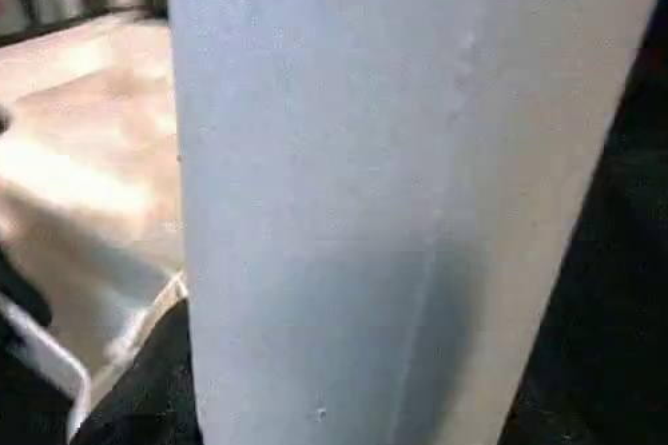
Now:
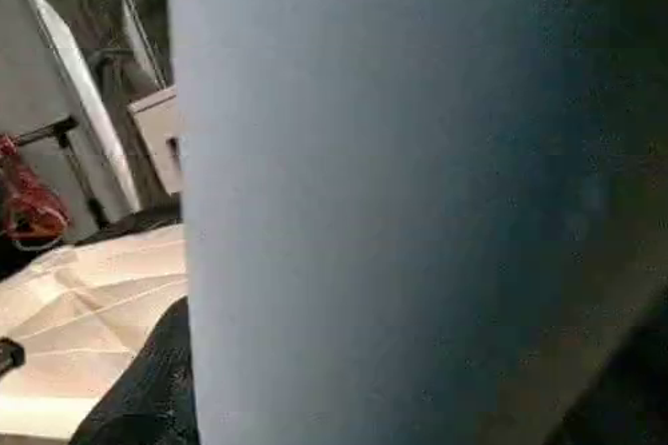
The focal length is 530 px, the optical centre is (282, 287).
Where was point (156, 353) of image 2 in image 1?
on the gripper
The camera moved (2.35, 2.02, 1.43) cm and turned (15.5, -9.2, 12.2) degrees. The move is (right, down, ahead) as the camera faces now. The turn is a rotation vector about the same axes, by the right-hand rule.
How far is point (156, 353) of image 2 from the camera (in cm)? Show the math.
In image 1: it moves with the camera, so can't triangulate
Depth by eye ≈ 8.1 cm
